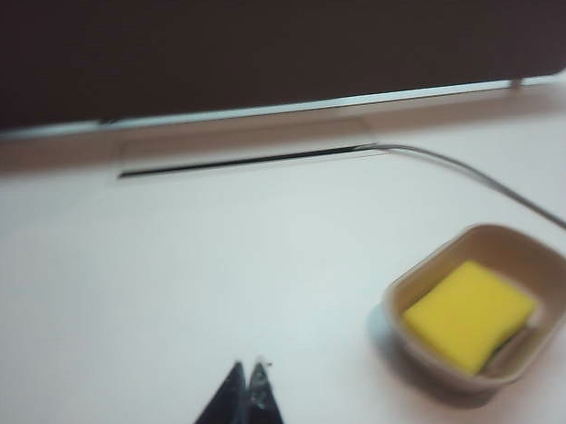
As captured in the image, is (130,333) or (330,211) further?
(330,211)

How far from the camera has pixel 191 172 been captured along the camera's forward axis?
21.76 inches

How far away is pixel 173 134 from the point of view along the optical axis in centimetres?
62.5

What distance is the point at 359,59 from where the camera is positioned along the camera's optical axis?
2.064 ft

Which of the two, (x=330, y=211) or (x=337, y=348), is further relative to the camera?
(x=330, y=211)

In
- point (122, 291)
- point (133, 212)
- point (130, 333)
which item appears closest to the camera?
point (130, 333)

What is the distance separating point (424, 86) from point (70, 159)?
555 mm

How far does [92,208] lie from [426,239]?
38.9 cm

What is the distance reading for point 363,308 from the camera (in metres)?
0.389

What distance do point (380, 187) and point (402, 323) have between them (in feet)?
0.757

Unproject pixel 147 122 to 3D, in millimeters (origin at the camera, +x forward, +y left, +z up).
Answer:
(650, 211, 139)

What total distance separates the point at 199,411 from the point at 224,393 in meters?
0.247

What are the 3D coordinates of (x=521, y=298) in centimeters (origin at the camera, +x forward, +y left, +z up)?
(35.6, -20.6, -7.5)

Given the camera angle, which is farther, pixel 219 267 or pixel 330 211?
pixel 330 211

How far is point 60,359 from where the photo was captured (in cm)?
35.0

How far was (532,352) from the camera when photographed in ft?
1.014

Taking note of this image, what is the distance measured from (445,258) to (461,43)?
1.368 ft

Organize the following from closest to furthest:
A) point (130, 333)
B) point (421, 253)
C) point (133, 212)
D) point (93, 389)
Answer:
point (93, 389) → point (130, 333) → point (421, 253) → point (133, 212)

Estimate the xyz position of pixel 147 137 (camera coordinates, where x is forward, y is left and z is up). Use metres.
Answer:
(0.618, 0.200, 0.110)

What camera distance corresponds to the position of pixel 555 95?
0.719 meters

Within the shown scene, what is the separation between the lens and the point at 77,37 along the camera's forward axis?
1.737ft

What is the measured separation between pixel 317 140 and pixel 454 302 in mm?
336

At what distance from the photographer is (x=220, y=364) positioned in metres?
0.346
